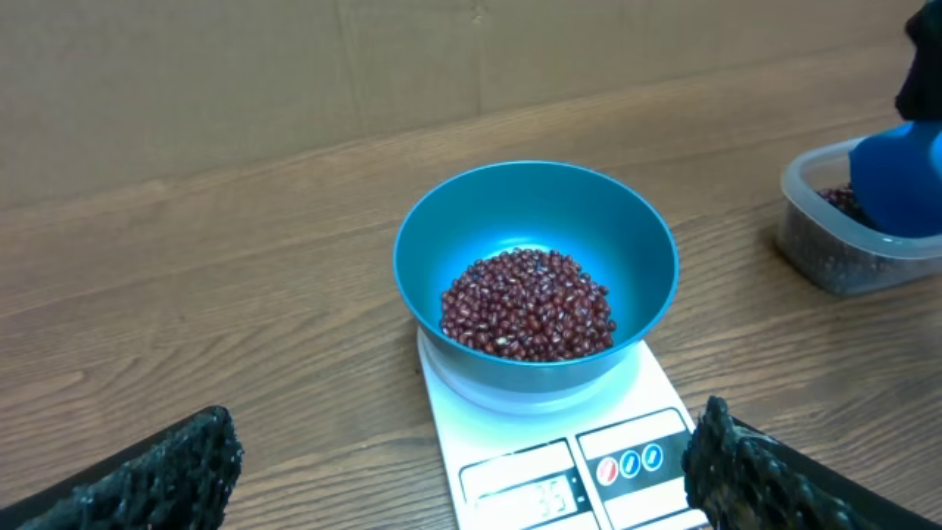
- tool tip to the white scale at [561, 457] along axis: 5 inches
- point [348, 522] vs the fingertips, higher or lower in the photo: lower
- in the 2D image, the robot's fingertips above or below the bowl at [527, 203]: below
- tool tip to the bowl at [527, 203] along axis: 11 inches
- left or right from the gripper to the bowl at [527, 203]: right
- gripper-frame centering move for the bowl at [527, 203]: right by 2 inches, down by 2 inches
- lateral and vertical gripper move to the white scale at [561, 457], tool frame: right by 2 inches, down by 6 inches
